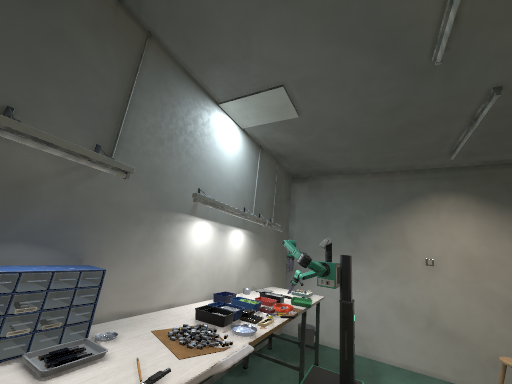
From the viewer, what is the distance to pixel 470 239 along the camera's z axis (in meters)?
2.723

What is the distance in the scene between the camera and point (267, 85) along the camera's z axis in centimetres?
190.4

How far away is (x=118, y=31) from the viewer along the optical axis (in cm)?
134.4

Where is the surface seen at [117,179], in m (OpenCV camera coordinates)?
(-0.832, -0.075, 1.309)

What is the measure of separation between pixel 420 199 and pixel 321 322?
2281mm

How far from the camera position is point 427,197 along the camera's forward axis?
3050 mm

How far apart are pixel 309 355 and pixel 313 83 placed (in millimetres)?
3132

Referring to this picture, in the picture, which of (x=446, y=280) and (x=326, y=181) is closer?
(x=446, y=280)

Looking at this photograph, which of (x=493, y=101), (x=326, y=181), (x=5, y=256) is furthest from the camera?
(x=326, y=181)

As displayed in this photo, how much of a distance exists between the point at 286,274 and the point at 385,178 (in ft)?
7.227

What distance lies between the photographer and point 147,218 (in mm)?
1472

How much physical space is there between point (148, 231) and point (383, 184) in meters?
3.307

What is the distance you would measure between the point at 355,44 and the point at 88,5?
1615 millimetres

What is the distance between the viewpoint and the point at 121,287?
4.290ft

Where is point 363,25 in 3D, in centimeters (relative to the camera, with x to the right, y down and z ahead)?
(66.1, -102.4, 134.0)

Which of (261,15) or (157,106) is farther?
(157,106)

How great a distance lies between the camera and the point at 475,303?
8.364 ft

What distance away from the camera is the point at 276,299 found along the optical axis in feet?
6.789

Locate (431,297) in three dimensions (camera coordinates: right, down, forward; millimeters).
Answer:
(2209, 1328, 2741)

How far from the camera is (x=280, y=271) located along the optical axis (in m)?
3.470

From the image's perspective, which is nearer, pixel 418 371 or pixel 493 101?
pixel 493 101

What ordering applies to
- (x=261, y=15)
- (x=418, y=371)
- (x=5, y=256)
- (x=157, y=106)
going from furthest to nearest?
(x=418, y=371)
(x=157, y=106)
(x=261, y=15)
(x=5, y=256)

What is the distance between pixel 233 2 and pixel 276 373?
10.444 ft
